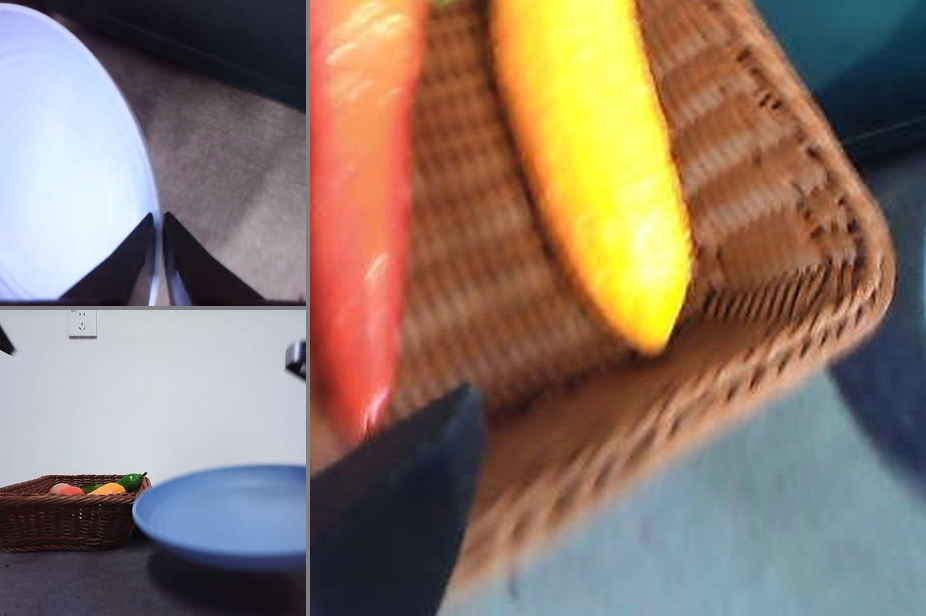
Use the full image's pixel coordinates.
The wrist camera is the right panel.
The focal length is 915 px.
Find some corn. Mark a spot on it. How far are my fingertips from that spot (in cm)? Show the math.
Where the fingertips would meet: pixel (752, 405), depth ≈ 12.3 cm
Corn: pixel (589, 166), depth ≈ 28.4 cm
Forward = object depth - fingertip depth = 28.4 - 12.3 = 16.1 cm
Right of the fingertips ≈ -4.9 cm
Down from the fingertips ≈ -3.5 cm
Distance = sqrt(forward^2 + right^2 + down^2) = sqrt(16.1^2 + (-4.9)^2 + (-3.5)^2) = 17.2 cm
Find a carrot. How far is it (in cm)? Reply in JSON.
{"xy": [353, 184], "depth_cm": 26.0}
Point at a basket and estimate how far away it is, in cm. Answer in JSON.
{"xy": [779, 205], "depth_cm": 32.2}
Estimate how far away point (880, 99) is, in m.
0.429
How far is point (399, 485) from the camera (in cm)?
9.7
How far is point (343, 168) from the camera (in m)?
0.260
